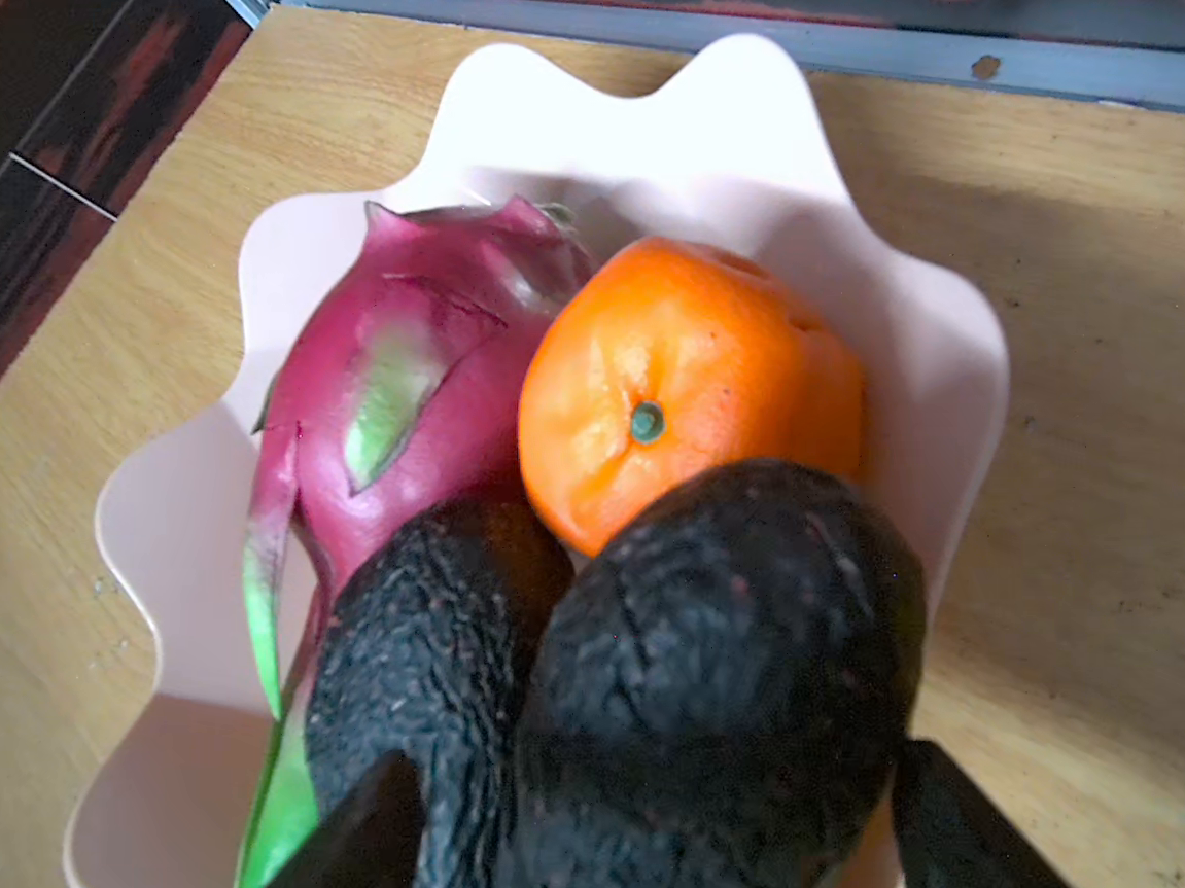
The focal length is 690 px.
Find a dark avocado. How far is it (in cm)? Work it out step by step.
Pixel: (727, 671)
Edge pixels: (526, 701), (880, 794)
Apparent size = sqrt((880 - 526)**2 + (794 - 701)**2) = 366 px
Actual size ~ 4.8 cm
Depth = focal length * actual size / apparent size = 690 * 4.8 / 366 = 9.0 cm
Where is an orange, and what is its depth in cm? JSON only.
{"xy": [693, 371], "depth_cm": 12.3}
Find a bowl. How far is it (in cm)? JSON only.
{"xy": [706, 161], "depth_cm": 19.7}
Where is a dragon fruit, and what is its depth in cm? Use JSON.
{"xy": [391, 405], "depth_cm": 15.3}
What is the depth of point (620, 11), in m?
0.331
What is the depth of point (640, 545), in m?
0.099
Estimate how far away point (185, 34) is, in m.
0.500
